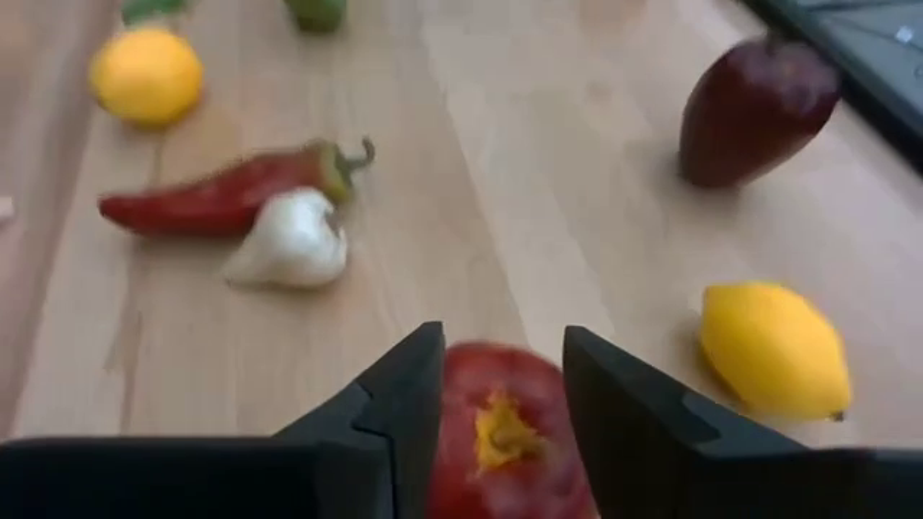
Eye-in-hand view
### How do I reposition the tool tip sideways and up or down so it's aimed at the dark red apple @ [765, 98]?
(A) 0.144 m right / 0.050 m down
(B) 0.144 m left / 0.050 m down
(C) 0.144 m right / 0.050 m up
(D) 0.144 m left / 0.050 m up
(C)

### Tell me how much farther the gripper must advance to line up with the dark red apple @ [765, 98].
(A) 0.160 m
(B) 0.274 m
(A)

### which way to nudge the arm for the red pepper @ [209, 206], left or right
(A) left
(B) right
(A)

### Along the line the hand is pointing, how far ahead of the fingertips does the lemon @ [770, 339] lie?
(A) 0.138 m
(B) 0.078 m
(B)

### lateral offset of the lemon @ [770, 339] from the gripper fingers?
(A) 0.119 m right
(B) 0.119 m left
(A)

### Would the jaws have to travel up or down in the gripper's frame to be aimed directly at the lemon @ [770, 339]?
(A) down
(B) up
(A)

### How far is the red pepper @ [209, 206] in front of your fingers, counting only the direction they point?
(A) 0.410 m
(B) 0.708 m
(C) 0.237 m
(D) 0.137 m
(D)

